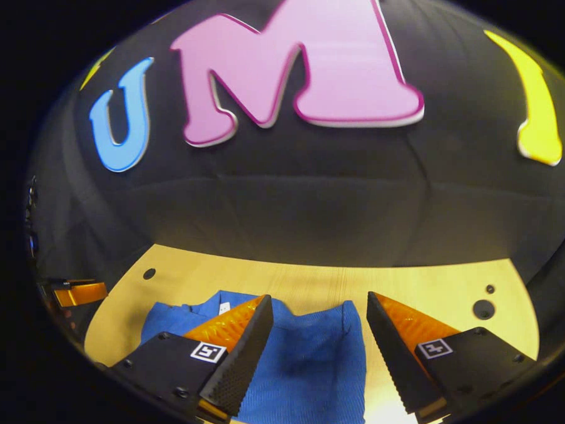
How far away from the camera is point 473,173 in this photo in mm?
184

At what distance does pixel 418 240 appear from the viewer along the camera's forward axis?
29.2 centimetres

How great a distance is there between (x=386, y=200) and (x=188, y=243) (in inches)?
21.17

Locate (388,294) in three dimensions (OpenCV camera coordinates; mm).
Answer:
(189, 171, 299)

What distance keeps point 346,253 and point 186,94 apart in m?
0.45

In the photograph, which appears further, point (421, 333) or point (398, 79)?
point (398, 79)

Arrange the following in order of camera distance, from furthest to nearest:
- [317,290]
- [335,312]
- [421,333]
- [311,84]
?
1. [317,290]
2. [335,312]
3. [311,84]
4. [421,333]

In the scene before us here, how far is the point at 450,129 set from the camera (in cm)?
16.8

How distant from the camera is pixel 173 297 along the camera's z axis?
0.41m

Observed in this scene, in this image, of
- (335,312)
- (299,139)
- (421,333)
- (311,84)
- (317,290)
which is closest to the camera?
(421,333)

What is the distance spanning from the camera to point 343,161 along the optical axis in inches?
10.08

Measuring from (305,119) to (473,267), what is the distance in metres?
0.46

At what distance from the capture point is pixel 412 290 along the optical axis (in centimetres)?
28.4

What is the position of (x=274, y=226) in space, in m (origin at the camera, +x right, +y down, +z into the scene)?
(-0.016, 0.031, 0.381)

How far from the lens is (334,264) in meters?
0.40

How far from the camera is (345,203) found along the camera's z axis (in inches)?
11.72

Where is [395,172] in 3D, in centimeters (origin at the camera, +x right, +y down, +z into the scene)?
(15.1, -6.4, 23.8)

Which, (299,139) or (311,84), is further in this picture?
(299,139)

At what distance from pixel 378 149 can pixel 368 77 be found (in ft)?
0.36

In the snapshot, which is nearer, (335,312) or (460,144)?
(460,144)

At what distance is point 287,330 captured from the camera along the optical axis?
0.28 m

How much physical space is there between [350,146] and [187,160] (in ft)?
0.97

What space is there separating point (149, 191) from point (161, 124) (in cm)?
21.3
